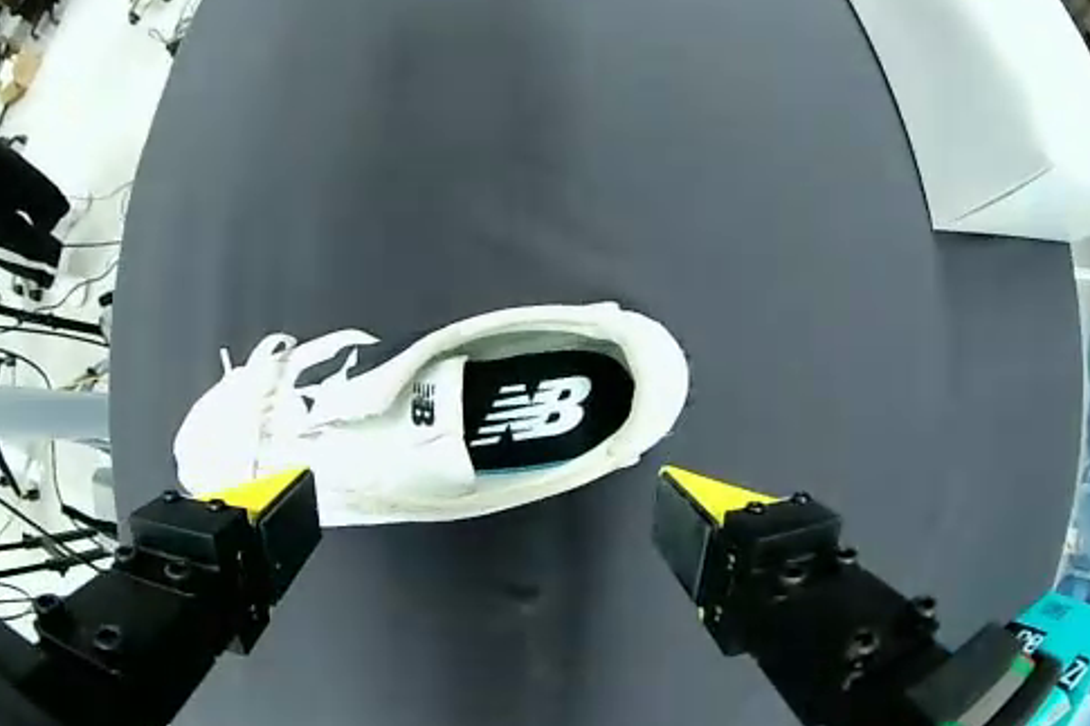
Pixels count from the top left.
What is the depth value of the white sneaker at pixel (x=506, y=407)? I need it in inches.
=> roughly 8 in
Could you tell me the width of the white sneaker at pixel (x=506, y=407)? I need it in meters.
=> roughly 0.07 m
